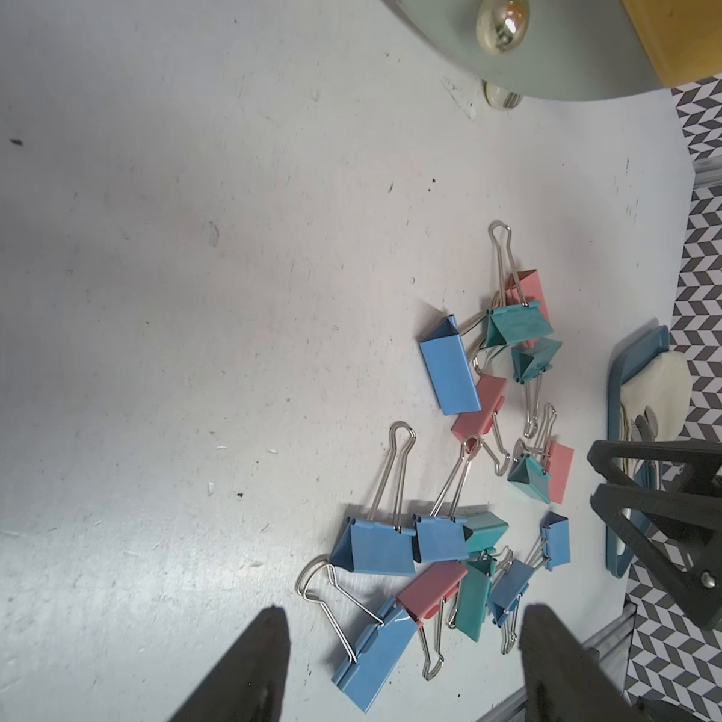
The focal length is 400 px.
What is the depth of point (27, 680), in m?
0.131
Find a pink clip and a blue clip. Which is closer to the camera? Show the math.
Pink clip: at (473, 425), depth ≈ 28.0 cm
Blue clip: at (445, 357), depth ≈ 24.3 cm
Comparison: 24.3 < 28.0
Answer: blue clip
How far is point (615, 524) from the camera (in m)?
0.231
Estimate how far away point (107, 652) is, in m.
0.146
